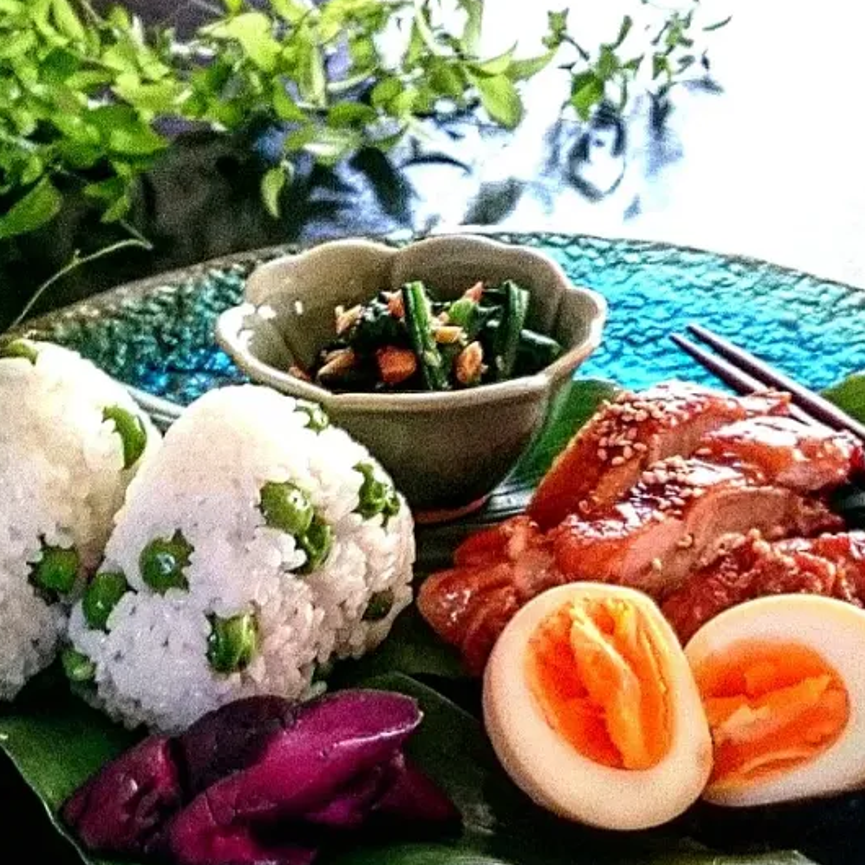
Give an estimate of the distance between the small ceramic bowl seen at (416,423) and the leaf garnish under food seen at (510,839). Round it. Approximately 13 cm.
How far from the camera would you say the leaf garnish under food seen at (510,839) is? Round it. Approximately 53 cm.
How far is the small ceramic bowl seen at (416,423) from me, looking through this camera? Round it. Approximately 61 cm.
